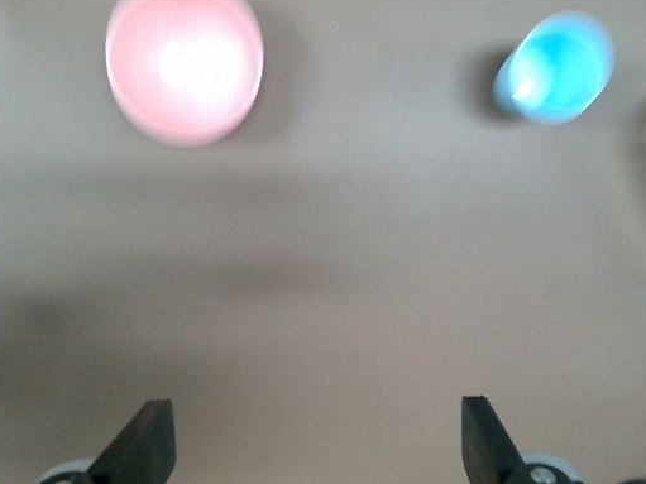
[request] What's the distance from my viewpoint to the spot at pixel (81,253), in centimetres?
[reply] That's 51.8 centimetres.
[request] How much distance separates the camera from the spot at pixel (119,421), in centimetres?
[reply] It's roughly 55.3 centimetres from the lens.
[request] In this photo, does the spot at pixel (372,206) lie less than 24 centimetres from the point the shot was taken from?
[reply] no
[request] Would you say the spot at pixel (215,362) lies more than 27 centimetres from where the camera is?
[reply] yes
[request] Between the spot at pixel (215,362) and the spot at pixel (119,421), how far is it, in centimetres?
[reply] It's about 13.0 centimetres.
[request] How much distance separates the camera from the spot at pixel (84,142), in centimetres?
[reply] I'd estimate 49.5 centimetres.
